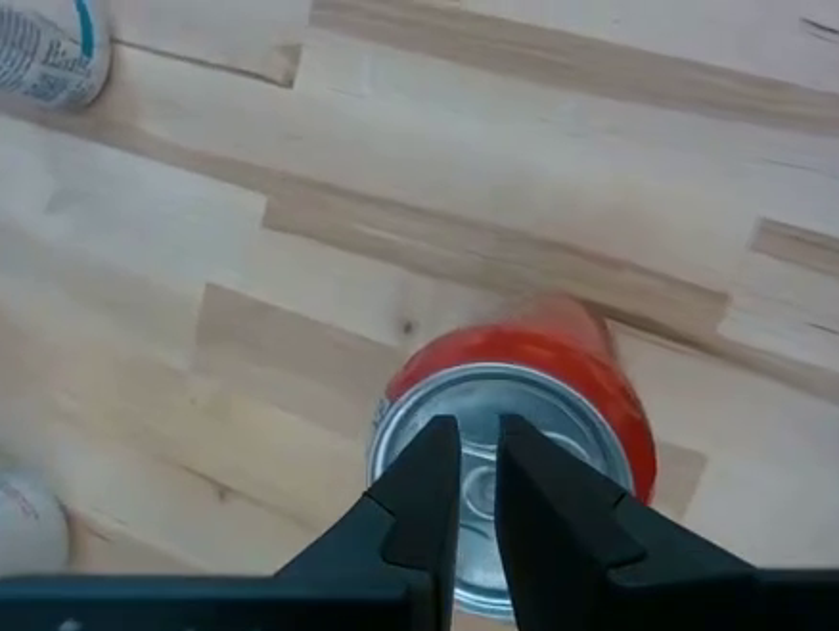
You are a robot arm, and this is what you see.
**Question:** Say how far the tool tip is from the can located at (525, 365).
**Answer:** I'd put it at 1.9 cm.

